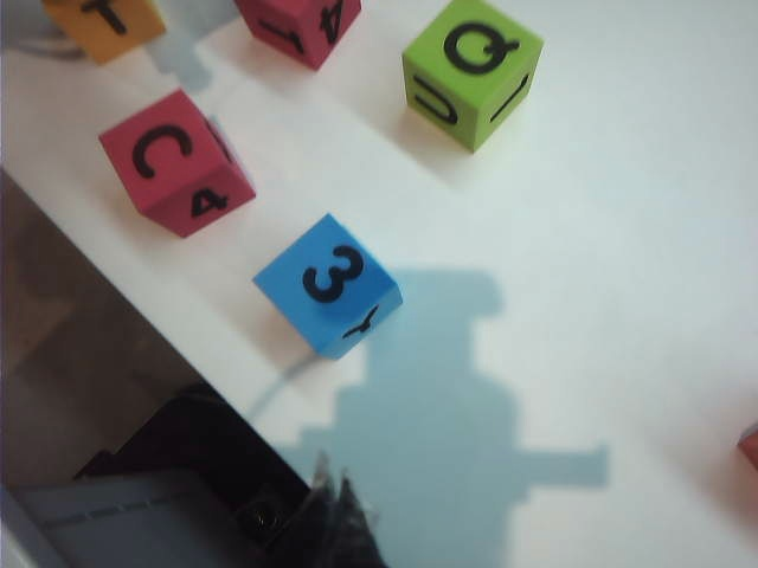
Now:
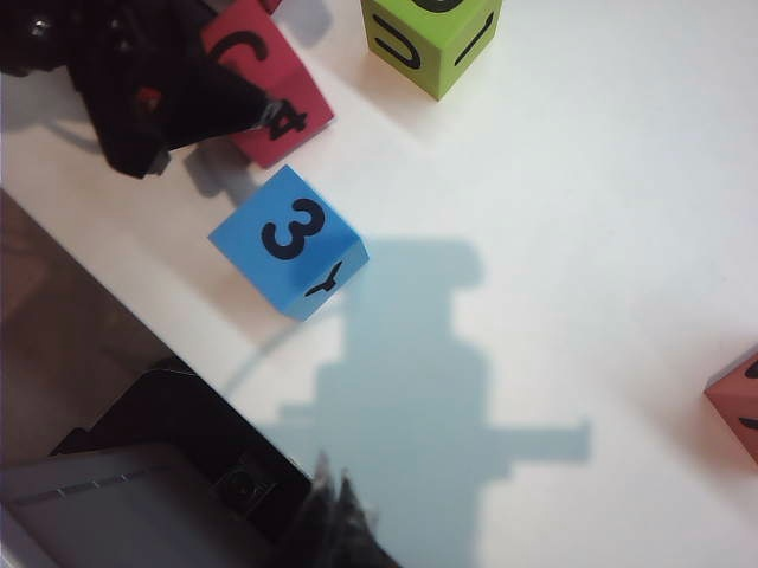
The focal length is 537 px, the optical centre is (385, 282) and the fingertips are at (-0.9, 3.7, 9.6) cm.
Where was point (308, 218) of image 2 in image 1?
[347, 264]
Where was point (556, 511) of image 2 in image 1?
[574, 542]
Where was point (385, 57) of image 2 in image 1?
[423, 112]
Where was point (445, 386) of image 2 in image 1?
[469, 417]
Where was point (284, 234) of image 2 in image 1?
[324, 279]
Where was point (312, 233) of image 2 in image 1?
[351, 279]
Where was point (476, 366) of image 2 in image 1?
[499, 397]
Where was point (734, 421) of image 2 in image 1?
out of view
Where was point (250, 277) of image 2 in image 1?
[290, 318]
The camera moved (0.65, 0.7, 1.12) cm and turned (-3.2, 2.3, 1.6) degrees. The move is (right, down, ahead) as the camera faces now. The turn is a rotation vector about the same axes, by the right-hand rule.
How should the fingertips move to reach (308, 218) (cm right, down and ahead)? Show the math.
Match in image 1: (347, 264)
Lens distortion: small
With the camera's turn undone = (347, 264) rotated by (3.2, -2.3, -1.6) degrees = (324, 235)
Disparity in y = 235 − 218 = 17 px
Pixels from centre = 235 − 282 = -47 px
Depth = (focal length × move down − pixels from centre × move ahead) ÷ disparity = (537 × 0.7 − (-47) × 1.12) ÷ 17 = (375.9 − (-52.64)) ÷ 17 = 428.54 ÷ 17 = 25.2 cm
Right of the camera = (x − centre x) × depth ÷ focal length = (308 − 385) × 25.2 ÷ 537 = -3.6 cm
Down from the camera = (y − centre y) × depth ÷ focal length = (218 − 282) × 25.2 ÷ 537 = -3.0 cm
From the fingertips = (right, down, depth) − fingertips = (-3.6, -3.0, 25.2) − (-0.9, 3.7, 9.6) = (-2.7, -6.7, 15.6) cm
Between the fingers? no
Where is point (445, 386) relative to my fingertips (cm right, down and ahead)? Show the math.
Match in image 1: (469, 417)
Lens distortion: small
With the camera's turn undone = (469, 417) rotated by (3.2, -2.3, -1.6) degrees = (449, 383)
Disparity in x = 449 − 445 = 4 px, too small to triangulate
Depth ≈ 28.2 cm
Right of the camera = (x − centre x) × depth ÷ focal length = (445 − 385) × 28.2 ÷ 537 = 3.2 cm
Down from the camera = (y − centre y) × depth ÷ focal length = (386 − 282) × 28.2 ÷ 537 = 5.5 cm
From the fingertips = (right, down, depth) − fingertips = (3.2, 5.5, 28.2) − (-0.9, 3.7, 9.6) = (4.1, 1.8, 18.6) cm
Between the fingers? no
